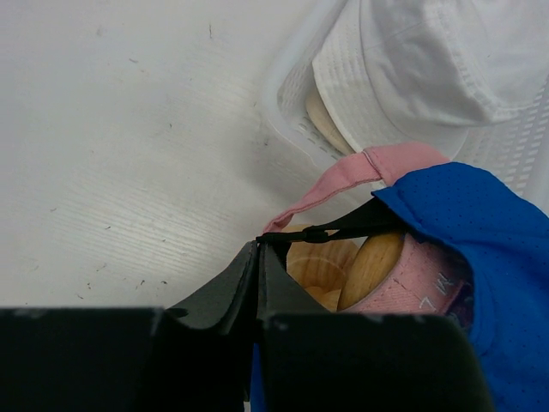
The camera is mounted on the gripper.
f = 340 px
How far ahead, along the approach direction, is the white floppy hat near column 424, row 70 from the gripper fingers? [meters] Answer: approx. 0.175 m
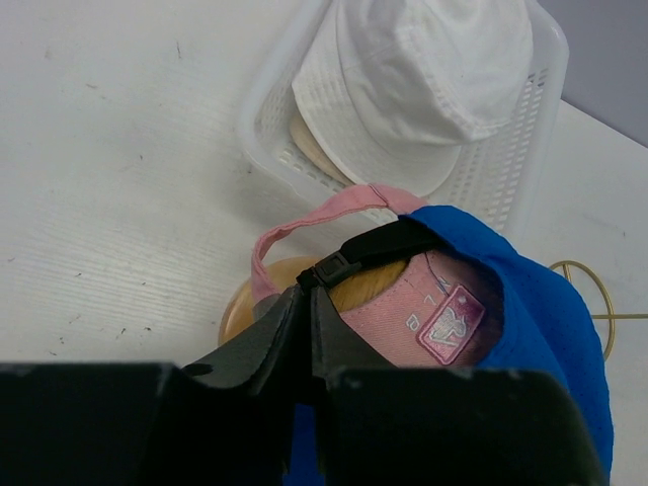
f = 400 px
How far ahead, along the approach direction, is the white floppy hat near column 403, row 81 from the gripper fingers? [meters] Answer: approx. 0.214 m
